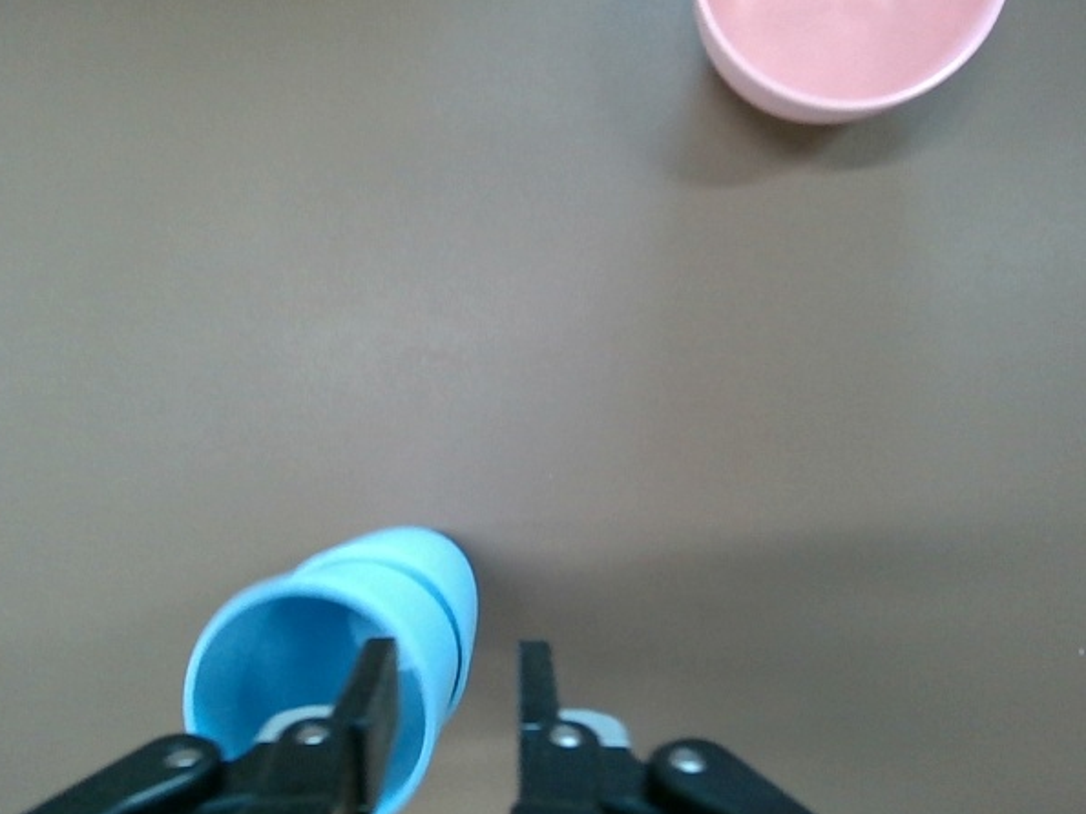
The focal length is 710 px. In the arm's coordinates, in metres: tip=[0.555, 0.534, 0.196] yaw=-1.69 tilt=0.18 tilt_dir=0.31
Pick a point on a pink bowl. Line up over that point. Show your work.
Pink bowl: at (816, 53)
Spot straight below the gripper: (511, 559)
Offset right in the picture: about 0.156 m
Offset up in the picture: about 0.251 m
Picture right, in the arm's axes = (cos(yaw), sin(yaw)) = (cos(-1.69), sin(-1.69)) = (-0.119, -0.993)
Picture up, in the arm's axes = (-sin(yaw), cos(yaw)) = (0.993, -0.119)
Move = offset right * picture right + offset up * picture up = 0.156 * (-0.119, -0.993) + 0.251 * (0.993, -0.119) = (0.231, -0.185) m
Target = tip + move = (0.555, 0.534) + (0.231, -0.185) = (0.786, 0.349) m
Distance to move = sqrt(0.231^2 + (-0.185)^2) = 0.296 m
Lined up already (within 0.02 m)? 0.296 >= 0.02, so no
